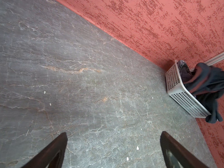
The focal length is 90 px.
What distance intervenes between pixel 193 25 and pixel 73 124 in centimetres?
69.2

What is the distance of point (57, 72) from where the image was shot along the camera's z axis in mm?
253

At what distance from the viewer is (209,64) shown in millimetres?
691

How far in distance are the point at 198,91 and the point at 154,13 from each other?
44.2 centimetres

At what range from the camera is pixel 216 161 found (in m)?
0.530

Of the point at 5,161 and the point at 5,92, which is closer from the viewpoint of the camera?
the point at 5,161

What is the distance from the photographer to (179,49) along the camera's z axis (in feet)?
1.988

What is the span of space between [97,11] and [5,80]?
1.385ft

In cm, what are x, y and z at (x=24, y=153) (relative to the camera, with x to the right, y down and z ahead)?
(-14.6, 10.9, 16.0)

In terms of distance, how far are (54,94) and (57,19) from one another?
0.884 feet

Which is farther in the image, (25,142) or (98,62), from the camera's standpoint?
(98,62)

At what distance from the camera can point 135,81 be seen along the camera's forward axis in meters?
0.441

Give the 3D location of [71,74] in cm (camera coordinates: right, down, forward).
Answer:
(-11.5, -2.6, 27.4)

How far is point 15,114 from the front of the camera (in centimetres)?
17.5

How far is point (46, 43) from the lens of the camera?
27.2 cm

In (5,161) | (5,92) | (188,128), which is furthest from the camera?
(188,128)

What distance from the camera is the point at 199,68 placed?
1.548ft
